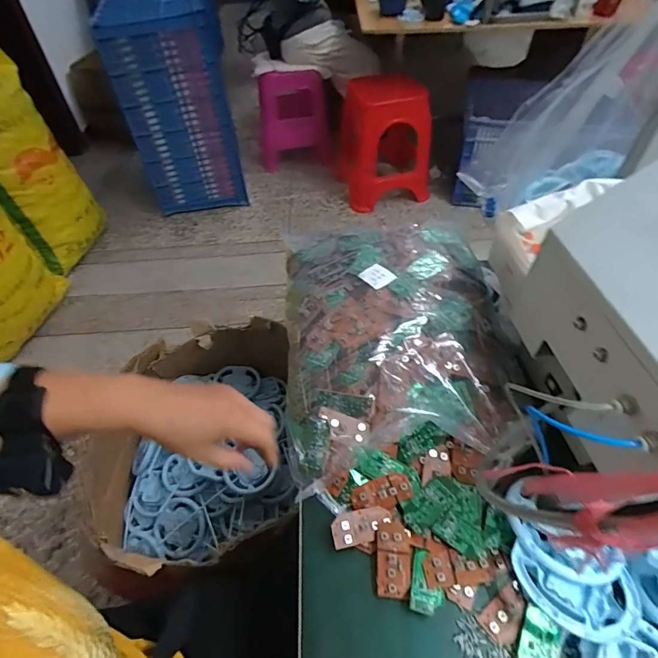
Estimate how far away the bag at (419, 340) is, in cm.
50.4
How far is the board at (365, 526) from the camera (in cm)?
40.9
